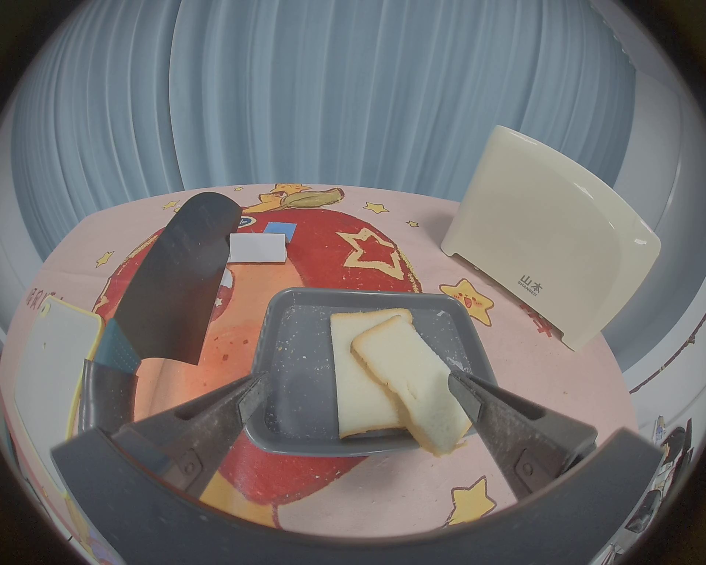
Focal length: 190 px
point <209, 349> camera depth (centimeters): 11.1
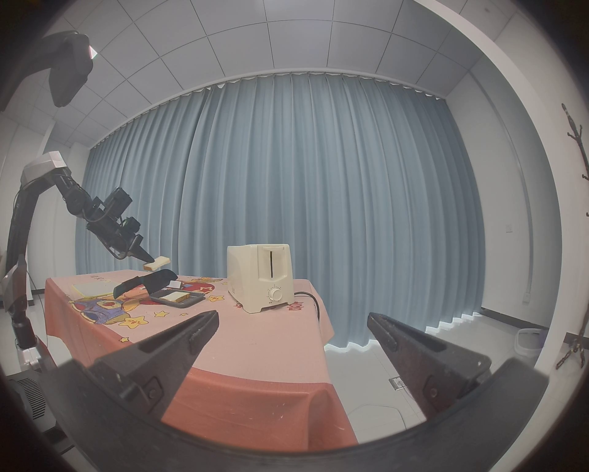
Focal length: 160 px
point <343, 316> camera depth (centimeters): 119.7
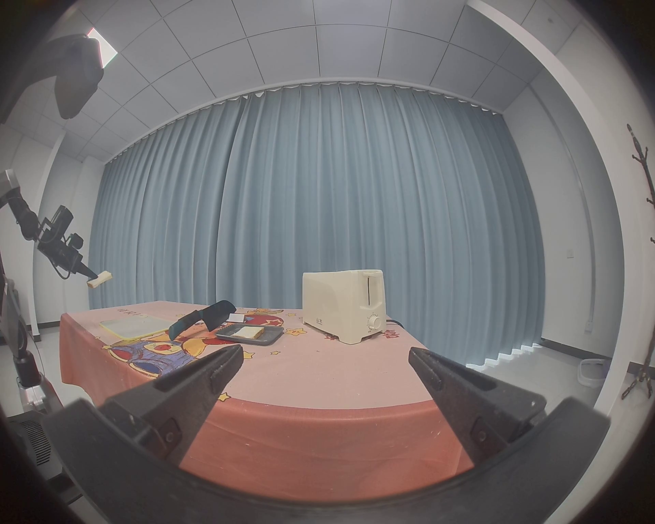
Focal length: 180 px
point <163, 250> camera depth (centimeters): 135.4
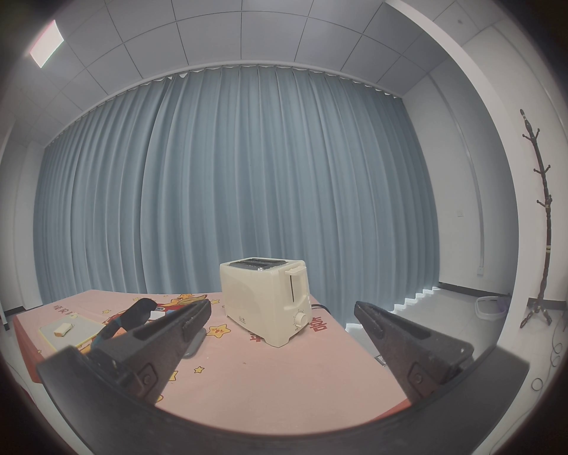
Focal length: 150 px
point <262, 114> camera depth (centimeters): 121.1
